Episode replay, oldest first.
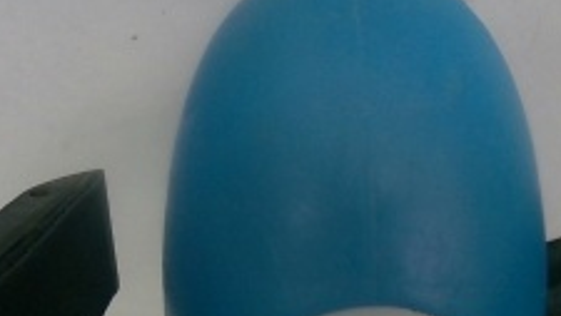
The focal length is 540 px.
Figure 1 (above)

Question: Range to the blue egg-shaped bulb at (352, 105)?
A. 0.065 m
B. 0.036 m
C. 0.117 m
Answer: A.

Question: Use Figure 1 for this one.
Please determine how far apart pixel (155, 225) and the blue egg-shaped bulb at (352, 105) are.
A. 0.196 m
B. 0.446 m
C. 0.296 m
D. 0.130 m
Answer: A.

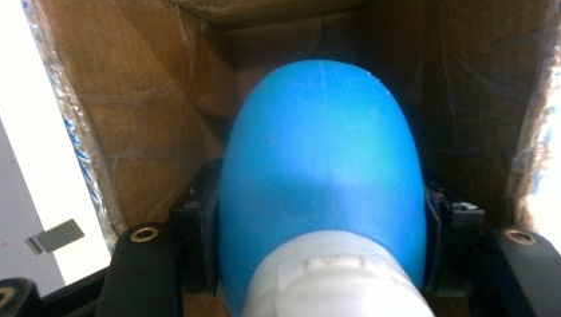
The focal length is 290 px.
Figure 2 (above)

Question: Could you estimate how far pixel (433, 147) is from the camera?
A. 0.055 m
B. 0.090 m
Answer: B.

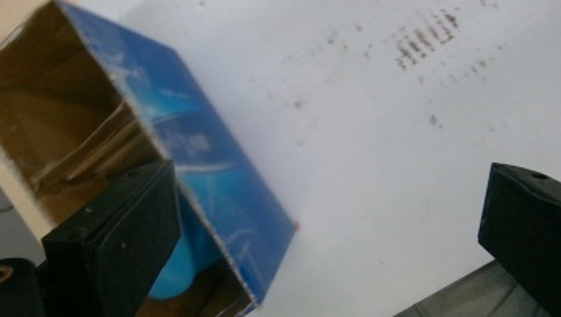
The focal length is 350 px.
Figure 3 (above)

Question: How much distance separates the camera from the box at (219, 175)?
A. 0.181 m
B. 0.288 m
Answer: B.

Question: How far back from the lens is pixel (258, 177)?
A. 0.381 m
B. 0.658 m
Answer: A.

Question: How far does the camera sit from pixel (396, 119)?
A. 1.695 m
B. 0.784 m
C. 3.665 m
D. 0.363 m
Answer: D.

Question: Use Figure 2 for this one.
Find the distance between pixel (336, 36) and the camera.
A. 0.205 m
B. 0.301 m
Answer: A.

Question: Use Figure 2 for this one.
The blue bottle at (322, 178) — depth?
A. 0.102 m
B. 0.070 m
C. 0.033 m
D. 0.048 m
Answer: B.

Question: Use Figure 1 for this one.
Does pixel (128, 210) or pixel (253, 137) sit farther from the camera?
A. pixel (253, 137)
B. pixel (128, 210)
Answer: B.

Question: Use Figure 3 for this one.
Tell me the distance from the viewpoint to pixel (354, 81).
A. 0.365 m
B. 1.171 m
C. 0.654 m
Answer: A.

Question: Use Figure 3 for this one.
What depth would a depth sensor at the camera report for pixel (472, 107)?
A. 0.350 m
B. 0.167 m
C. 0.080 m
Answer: A.

